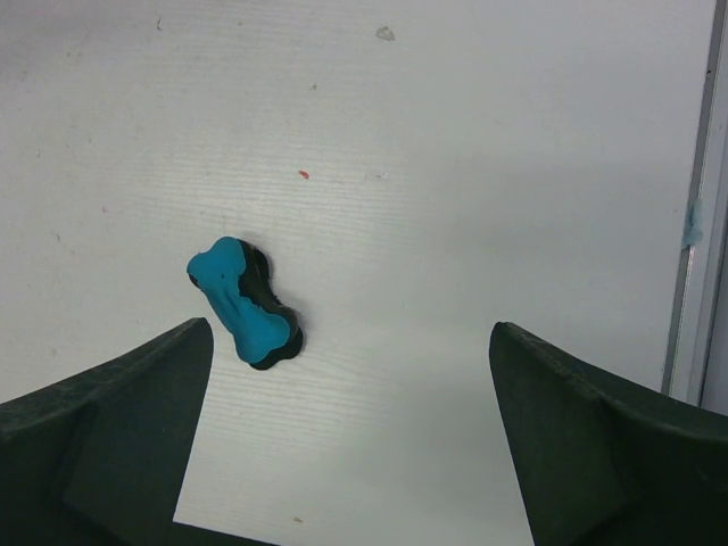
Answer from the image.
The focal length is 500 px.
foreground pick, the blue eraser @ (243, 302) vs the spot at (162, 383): The spot at (162, 383).
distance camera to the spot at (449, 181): 29.0 cm.
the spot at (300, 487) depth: 30.0 cm.
